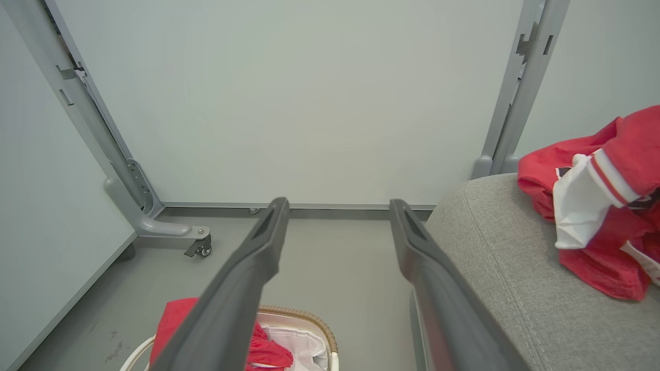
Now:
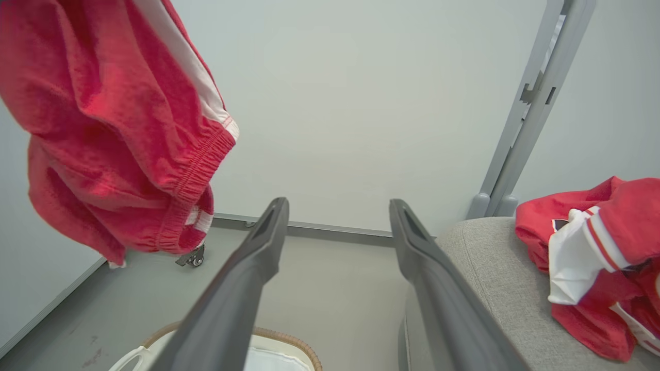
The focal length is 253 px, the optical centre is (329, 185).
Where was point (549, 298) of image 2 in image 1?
[557, 244]
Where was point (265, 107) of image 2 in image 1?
[253, 89]
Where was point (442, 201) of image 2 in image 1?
[444, 168]
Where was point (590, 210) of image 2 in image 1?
[594, 153]
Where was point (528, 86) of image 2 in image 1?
[524, 37]
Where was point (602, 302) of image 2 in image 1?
[612, 243]
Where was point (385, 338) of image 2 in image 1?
[396, 307]
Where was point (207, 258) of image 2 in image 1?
[214, 248]
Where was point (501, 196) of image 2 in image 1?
[504, 157]
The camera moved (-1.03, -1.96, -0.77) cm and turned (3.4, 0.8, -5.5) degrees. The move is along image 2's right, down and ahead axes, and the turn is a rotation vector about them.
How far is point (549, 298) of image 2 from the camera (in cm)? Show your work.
Same point in image 1: (557, 244)
Lens distortion: too large to triangulate
Depth ≈ 22.8 cm
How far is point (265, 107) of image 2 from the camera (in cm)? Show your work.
Same point in image 1: (253, 89)
Lens distortion: small
With the camera's turn undone = (253, 89) rotated by (-3.4, -0.8, 5.5) degrees = (259, 99)
Parallax in y = 99 - 107 = -8 px, too small to triangulate
Depth ≈ 60.3 cm
